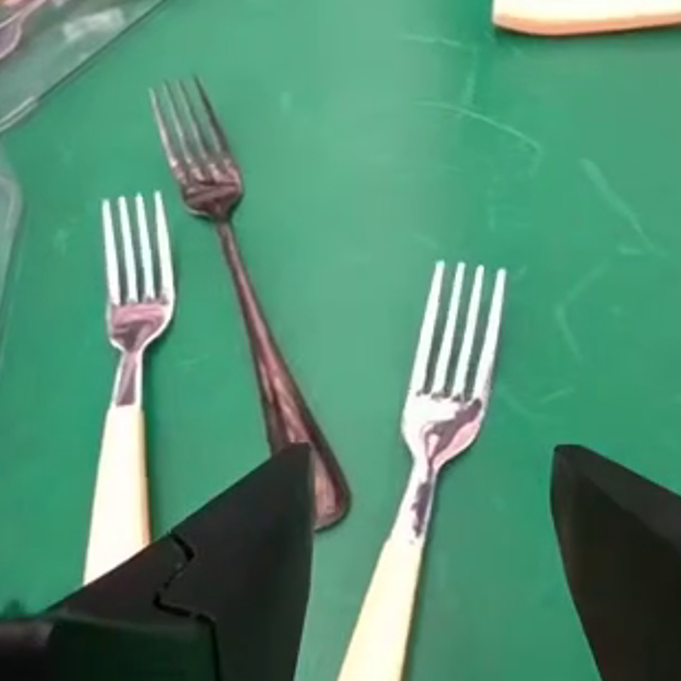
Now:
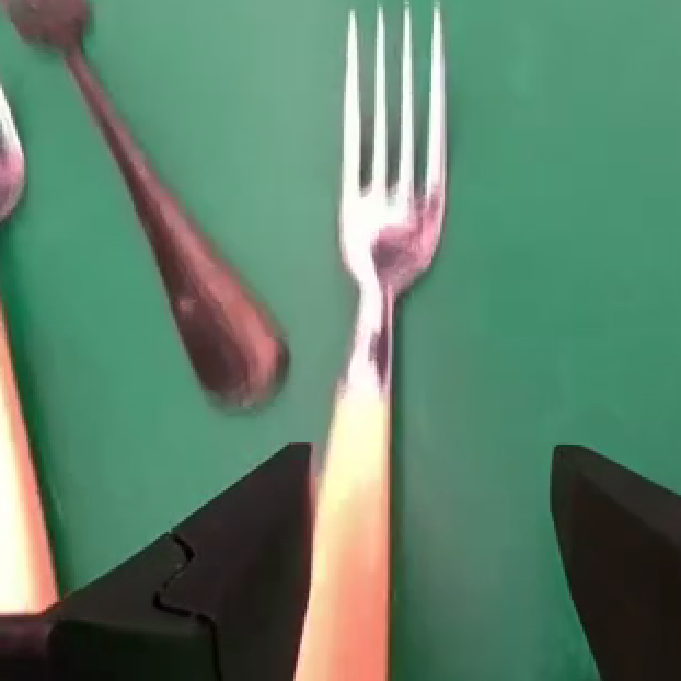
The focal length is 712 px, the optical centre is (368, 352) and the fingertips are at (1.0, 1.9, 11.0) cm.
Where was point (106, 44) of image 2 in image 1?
[249, 226]
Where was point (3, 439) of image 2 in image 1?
[135, 538]
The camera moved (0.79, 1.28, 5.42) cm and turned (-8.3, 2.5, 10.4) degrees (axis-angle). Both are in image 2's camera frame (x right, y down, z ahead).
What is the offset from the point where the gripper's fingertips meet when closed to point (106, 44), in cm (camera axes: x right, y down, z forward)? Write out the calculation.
In image 1: (249, 226)
Lens distortion: small
Without the rotation = (249, 226) rotated by (8.3, -2.5, -10.4) degrees = (181, 143)
Shift in y = 143 - 44 = 99 px
Pixels from centre = 143 - 352 = -209 px
Depth = (focal length * move down - pixels from centre * move ahead) / shift = (712 * 1.28 - (-209) * 5.42) / 99 = (911.36 - (-1132.78)) / 99 = 2044.14 / 99 = 20.6 cm
Right of the camera = (x - centre x) * depth / focal length = (106 - 368) * 20.6 / 712 = -7.6 cm
Down from the camera = (y - centre y) * depth / focal length = (44 - 352) * 20.6 / 712 = -8.9 cm
From the fingertips = (right, down, depth) - fingertips = (-7.6, -8.9, 20.6) - (1.0, 1.9, 11.0) = (-8.6, -10.8, 9.6) cm
Between the fingers? no
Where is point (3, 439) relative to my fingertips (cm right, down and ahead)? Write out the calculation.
In image 1: (135, 538)
Lens distortion: small
Without the rotation = (135, 538) rotated by (8.3, -2.5, -10.4) degrees = (136, 474)
Shift in x = 136 - 3 = 133 px
Pixels from centre = 136 - 368 = -232 px
Depth = (focal length * move right - pixels from centre * move ahead) / shift = (712 * 0.79 - (-232) * 5.42) / 133 = (562.48 - (-1257.44)) / 133 = 1819.92 / 133 = 13.7 cm
Right of the camera = (x - centre x) * depth / focal length = (3 - 368) * 13.7 / 712 = -7.0 cm
Down from the camera = (y - centre y) * depth / focal length = (439 - 352) * 13.7 / 712 = 1.7 cm
From the fingertips = (right, down, depth) - fingertips = (-7.0, 1.7, 13.7) - (1.0, 1.9, 11.0) = (-8.0, -0.2, 2.7) cm
Between the fingers? no
